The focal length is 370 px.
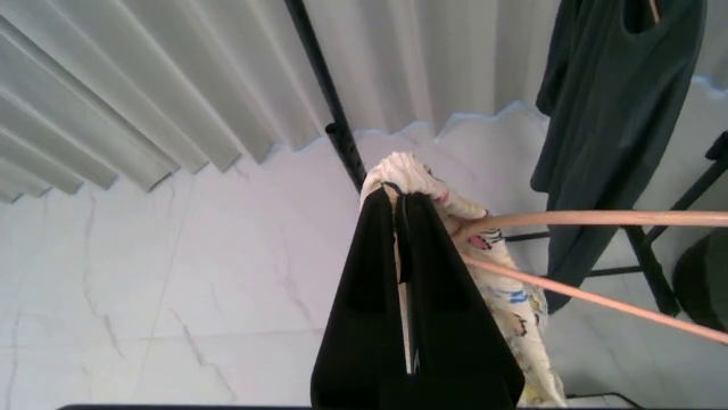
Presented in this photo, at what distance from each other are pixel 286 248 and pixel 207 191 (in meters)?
0.524

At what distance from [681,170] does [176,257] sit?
1.889 meters

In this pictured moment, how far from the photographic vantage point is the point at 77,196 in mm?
1850

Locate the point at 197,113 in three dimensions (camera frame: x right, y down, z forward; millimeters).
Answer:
(-639, -361, 1425)

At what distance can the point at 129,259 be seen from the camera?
1.589 meters

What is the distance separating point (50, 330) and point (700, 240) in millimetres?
2294

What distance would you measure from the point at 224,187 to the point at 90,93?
0.593 metres

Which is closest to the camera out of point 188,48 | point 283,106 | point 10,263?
point 188,48

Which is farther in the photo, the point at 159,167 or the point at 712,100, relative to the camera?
the point at 159,167

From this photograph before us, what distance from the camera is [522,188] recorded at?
1308 mm

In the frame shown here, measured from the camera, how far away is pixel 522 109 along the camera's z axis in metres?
1.460

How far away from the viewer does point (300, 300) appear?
1304 mm

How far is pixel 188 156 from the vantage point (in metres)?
1.640

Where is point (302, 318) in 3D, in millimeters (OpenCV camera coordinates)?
(-206, 387, 1269)

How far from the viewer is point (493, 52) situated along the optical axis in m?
1.222

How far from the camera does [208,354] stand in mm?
1282

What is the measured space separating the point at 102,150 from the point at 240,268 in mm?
780

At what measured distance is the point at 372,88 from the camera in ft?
4.482

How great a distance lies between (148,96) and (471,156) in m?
1.200

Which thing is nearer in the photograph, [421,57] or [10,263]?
[421,57]

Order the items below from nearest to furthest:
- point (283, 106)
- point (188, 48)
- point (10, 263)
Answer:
point (188, 48), point (283, 106), point (10, 263)

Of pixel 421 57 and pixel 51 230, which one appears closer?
pixel 421 57

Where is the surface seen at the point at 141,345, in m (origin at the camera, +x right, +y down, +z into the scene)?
(-0.826, 0.524, 1.365)
